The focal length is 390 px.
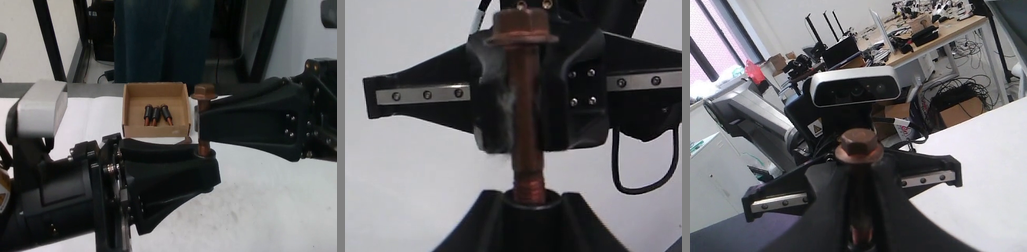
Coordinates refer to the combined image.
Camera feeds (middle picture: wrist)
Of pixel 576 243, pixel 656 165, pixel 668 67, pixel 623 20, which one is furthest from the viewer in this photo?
pixel 656 165

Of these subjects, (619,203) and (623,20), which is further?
(619,203)

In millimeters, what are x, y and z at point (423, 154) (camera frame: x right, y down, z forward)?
(-171, 54, 745)

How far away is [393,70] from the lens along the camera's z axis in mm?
720

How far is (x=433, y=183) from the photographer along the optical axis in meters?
0.752

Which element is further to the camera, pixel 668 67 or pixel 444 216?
pixel 444 216

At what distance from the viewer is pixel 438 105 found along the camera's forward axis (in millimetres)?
213

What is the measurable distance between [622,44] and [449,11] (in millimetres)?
537

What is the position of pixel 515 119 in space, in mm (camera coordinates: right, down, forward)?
(1, -2, 111)

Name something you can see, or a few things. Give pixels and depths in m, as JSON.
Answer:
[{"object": "upright bolt", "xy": [525, 117], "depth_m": 0.110}, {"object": "sleeve", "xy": [525, 250], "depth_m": 0.105}]

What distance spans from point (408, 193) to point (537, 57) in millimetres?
704

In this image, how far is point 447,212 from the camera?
0.760 metres

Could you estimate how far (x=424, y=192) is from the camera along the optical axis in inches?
29.88

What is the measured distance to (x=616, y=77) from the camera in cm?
19.2

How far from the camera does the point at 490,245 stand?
3.52 inches

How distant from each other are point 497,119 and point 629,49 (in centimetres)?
10.3

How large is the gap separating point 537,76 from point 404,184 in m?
0.699

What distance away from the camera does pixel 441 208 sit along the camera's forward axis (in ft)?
2.495
